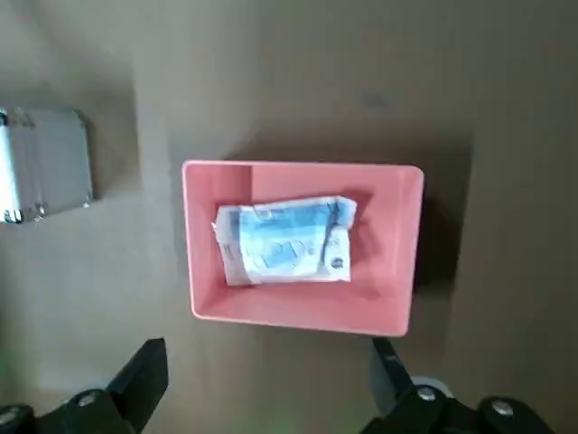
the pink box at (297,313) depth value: 54.5 centimetres
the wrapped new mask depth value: 56.5 centimetres
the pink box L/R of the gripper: right
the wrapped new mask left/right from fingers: right 0.4 centimetres
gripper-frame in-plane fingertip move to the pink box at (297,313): right 1.9 centimetres; down 13.7 centimetres
